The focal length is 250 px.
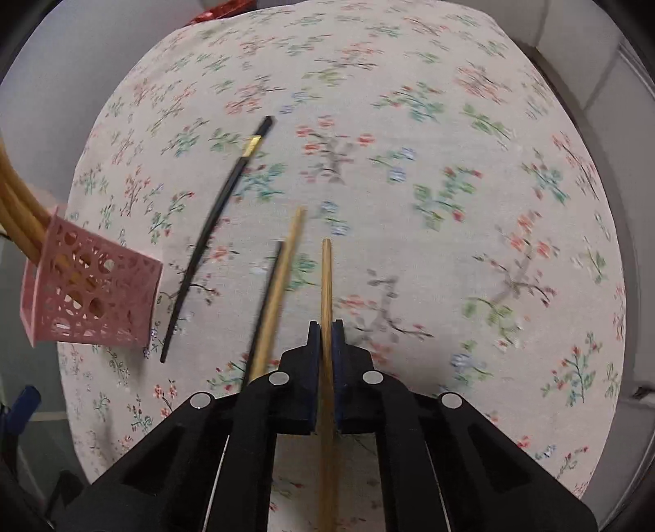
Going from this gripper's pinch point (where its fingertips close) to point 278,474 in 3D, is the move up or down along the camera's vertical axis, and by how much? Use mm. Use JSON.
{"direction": "down", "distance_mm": 88}

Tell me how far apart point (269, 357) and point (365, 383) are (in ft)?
0.23

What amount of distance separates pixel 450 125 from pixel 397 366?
15.6 cm

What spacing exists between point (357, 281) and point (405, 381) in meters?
0.06

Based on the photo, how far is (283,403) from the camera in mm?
72

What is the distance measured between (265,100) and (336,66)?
0.07 meters

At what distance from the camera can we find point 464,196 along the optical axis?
12.8 cm

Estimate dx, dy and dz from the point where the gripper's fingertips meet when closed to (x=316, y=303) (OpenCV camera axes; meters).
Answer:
(-0.007, -0.018, 0.003)

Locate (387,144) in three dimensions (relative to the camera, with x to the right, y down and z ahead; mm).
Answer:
(38, -79, 144)

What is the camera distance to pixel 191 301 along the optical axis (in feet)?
0.49

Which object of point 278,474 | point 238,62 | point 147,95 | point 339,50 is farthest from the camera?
point 147,95

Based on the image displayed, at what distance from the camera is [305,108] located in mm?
164

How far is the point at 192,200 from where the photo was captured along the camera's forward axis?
168 millimetres

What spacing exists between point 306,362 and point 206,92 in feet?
0.91

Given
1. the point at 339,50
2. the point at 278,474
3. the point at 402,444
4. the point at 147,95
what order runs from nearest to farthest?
1. the point at 402,444
2. the point at 278,474
3. the point at 339,50
4. the point at 147,95

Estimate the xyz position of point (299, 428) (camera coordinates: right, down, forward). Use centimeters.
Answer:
(-0.9, 5.0, 6.7)

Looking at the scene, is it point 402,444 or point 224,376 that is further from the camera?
point 224,376

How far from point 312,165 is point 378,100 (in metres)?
0.07

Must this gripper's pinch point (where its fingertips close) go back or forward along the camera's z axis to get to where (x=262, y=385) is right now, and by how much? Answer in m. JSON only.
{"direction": "back", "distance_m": 0.054}

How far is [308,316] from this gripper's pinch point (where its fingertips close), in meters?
0.02

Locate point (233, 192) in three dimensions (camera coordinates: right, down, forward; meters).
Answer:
(-0.064, -0.051, 0.160)

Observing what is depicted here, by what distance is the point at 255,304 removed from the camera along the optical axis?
5.49 inches

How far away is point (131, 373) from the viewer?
149 millimetres

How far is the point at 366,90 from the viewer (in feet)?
0.52

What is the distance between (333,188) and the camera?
145mm

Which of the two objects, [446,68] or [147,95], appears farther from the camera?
[147,95]

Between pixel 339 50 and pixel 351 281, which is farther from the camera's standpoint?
pixel 339 50
